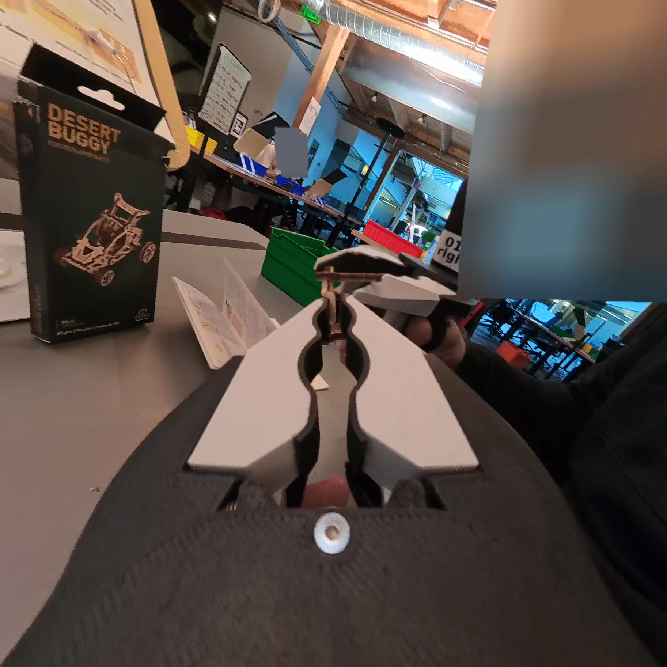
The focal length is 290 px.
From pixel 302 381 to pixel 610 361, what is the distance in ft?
1.178

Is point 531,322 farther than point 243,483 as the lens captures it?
Yes

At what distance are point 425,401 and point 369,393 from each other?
0.049 feet

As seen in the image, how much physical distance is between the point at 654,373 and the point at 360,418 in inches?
11.18

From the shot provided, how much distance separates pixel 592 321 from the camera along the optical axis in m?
4.372

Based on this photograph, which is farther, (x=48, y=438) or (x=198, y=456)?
(x=48, y=438)

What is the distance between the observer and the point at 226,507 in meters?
0.059

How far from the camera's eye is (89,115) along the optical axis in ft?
0.688

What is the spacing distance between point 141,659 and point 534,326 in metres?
5.690

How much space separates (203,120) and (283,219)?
222.3 cm

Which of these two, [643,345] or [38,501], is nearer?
[38,501]

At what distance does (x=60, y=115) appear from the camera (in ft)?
0.645

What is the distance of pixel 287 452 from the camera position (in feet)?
0.223

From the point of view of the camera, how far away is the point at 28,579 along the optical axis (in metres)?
0.137

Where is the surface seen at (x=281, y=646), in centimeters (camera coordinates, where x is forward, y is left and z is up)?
(3.9, 0.7, -4.1)

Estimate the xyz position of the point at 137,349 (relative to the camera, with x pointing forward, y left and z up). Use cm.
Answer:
(28.7, 19.0, -1.6)

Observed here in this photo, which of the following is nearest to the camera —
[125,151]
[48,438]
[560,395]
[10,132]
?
[48,438]

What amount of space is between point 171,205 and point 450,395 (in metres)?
3.659

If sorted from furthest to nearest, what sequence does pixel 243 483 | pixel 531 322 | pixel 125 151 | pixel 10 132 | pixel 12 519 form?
pixel 531 322 > pixel 10 132 > pixel 125 151 > pixel 12 519 > pixel 243 483

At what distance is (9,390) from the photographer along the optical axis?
20.1cm

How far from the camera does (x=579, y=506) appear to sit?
0.217m

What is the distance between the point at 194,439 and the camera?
0.228 feet

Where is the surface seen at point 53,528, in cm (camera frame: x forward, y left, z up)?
(15.5, 14.6, -10.1)
